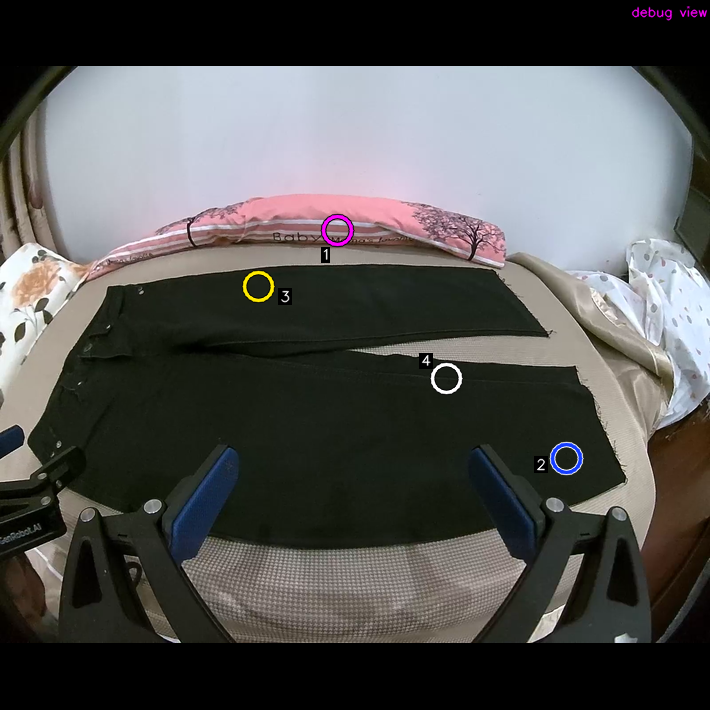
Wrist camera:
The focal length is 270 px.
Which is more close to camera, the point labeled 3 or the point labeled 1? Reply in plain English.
The point labeled 3 is nearer.
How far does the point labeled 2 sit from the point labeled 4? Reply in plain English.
Best guess: 0.171 m.
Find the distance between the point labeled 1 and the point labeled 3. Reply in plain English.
approx 0.186 m
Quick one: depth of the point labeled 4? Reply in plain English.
Around 0.289 m.
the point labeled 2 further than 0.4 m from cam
No.
